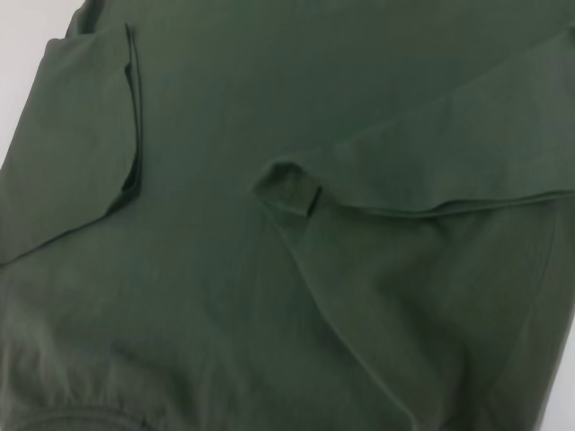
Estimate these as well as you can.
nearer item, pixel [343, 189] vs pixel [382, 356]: Pixel [382, 356].
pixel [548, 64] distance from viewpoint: 0.264 m.
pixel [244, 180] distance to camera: 0.335 m.
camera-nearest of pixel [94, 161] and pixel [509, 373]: Pixel [509, 373].
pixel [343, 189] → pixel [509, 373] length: 0.120 m.
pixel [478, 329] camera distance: 0.232 m.
